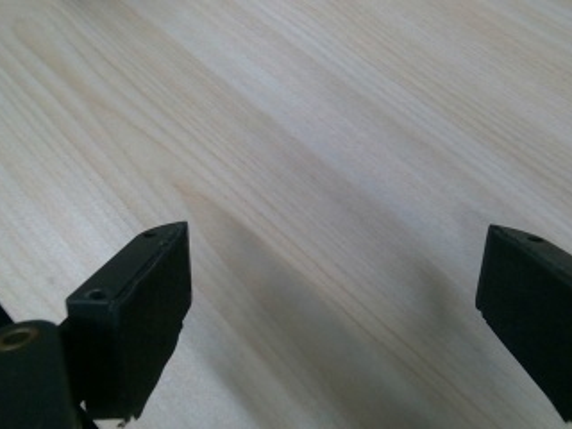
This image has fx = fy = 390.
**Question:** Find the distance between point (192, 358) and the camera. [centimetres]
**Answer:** 11.9 centimetres

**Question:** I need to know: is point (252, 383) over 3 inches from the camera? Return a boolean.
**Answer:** true

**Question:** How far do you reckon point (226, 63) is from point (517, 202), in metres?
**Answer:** 0.111 metres

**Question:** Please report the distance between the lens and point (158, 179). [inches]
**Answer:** 5.3 inches

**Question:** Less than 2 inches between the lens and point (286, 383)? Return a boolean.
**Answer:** false

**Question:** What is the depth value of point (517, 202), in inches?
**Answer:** 4.7 inches

